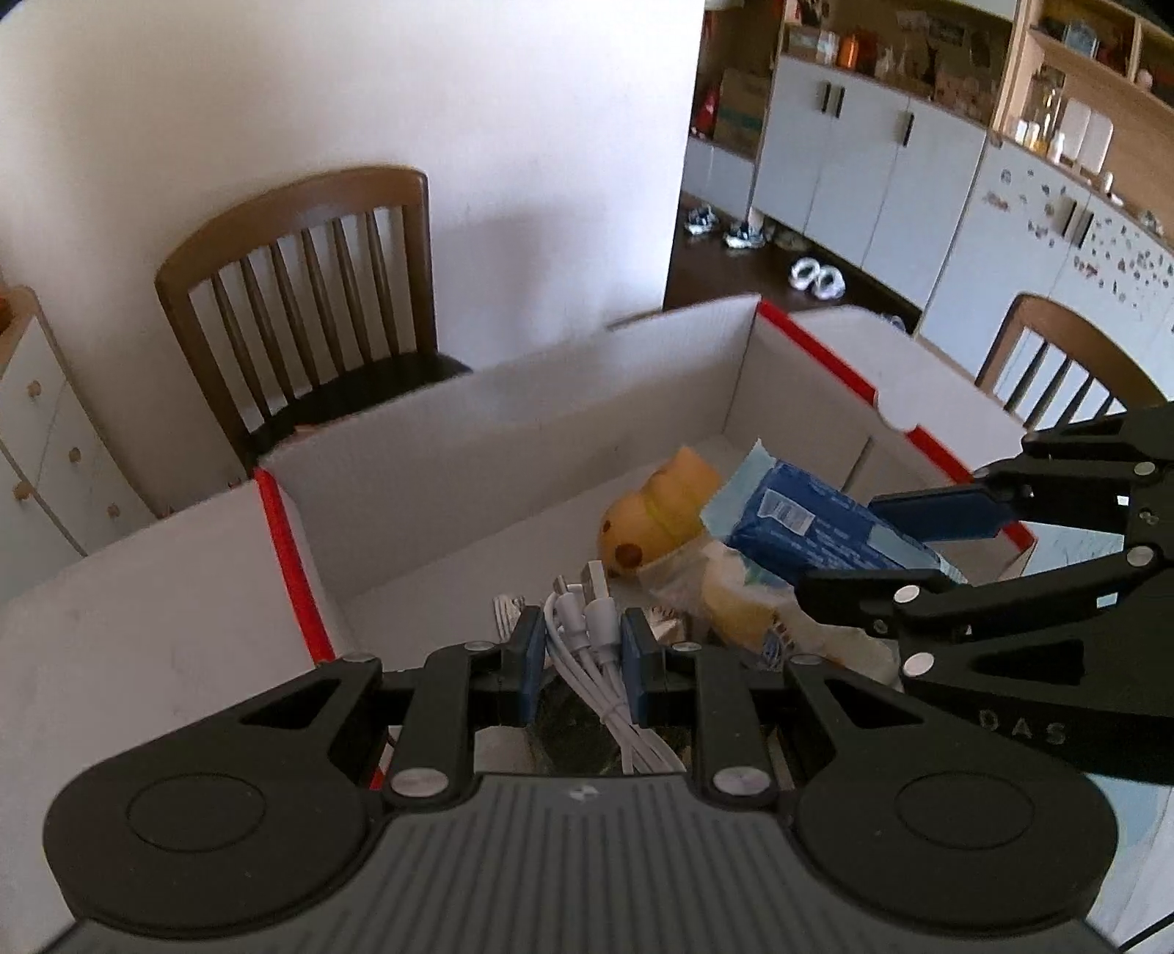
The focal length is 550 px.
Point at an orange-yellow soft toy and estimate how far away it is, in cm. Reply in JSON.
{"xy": [646, 525], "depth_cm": 26.6}
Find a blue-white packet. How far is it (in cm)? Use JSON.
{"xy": [792, 525], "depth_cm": 16.8}
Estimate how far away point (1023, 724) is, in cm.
6.7
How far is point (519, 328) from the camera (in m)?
1.144
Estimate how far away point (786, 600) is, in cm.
20.5
